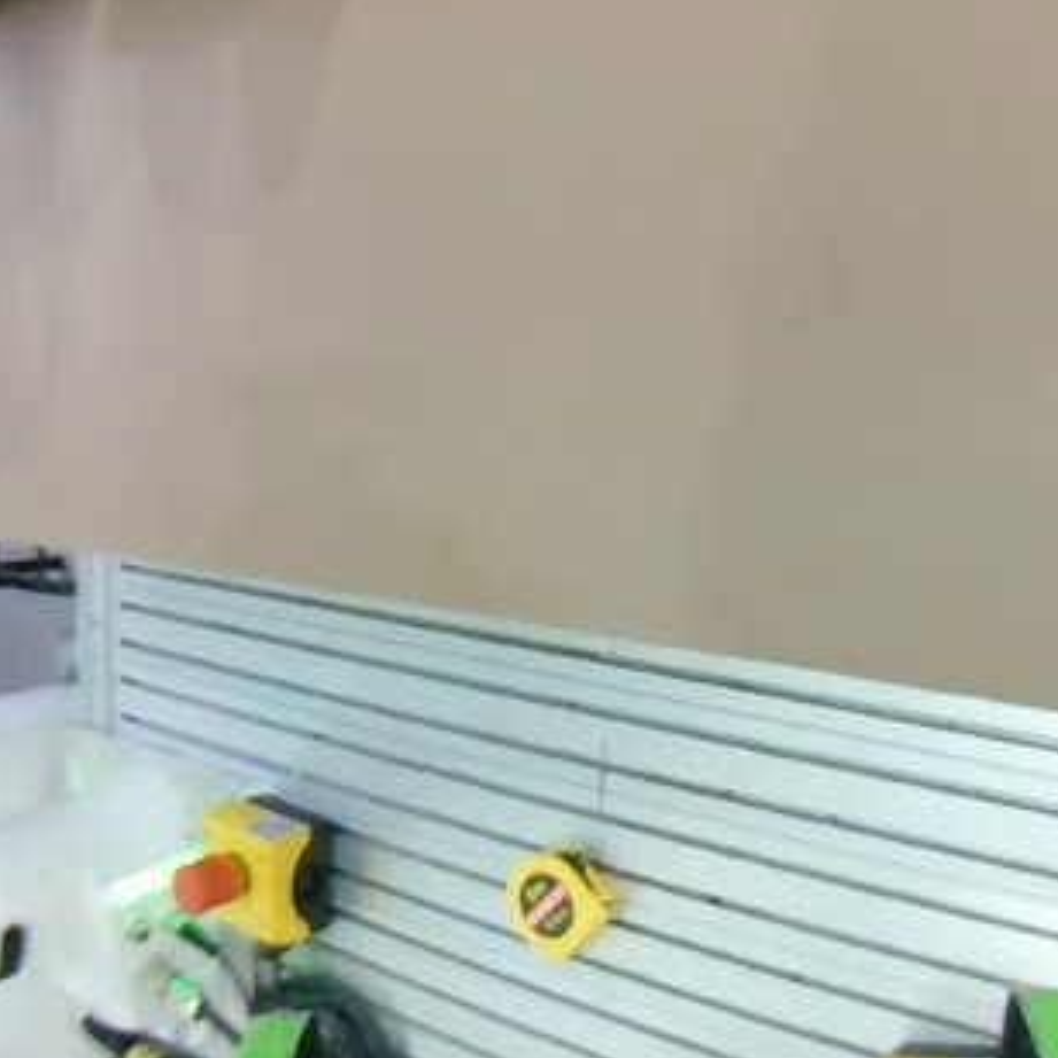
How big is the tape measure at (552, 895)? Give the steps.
Physical size ≈ 6.0 cm
Endpoints: (521, 864), (594, 937)
Size in the image = √((594 - 521)² + (937 - 864)²) = 103 px
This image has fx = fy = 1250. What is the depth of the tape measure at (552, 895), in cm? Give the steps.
Depth = focal length × physical size / size in the image = 1250 × 6.0 / 103 = 72.8 cm
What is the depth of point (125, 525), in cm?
68.7
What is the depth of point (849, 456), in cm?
44.6
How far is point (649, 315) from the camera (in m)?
0.480
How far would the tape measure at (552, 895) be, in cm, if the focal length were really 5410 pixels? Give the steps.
Depth = focal length × physical size / size in the image = 5410 × 6.0 / 103 = 315.1 cm
